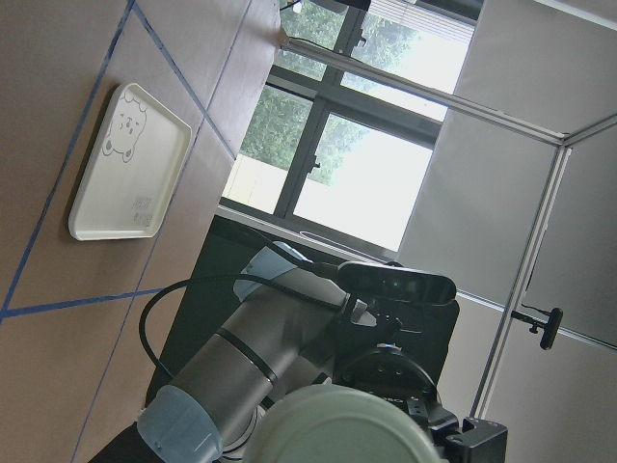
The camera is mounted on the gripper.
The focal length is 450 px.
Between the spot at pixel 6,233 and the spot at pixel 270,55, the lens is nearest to the spot at pixel 6,233.
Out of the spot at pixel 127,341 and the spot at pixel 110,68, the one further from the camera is the spot at pixel 127,341.
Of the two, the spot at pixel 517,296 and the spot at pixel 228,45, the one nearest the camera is the spot at pixel 228,45.
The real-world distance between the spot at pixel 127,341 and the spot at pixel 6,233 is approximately five hundred fifty-four millimetres.
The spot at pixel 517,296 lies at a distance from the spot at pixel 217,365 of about one thousand one hundred sixty-eight millimetres.
